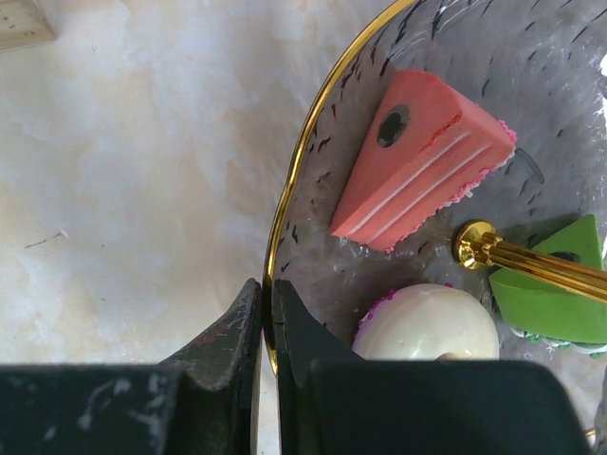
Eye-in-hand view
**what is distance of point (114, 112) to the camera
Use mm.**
140mm

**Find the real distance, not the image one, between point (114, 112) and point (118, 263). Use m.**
0.055m

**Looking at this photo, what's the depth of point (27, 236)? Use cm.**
13.7cm

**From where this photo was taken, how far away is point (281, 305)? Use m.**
0.117m

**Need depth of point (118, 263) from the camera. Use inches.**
5.9in

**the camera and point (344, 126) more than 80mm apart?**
Yes

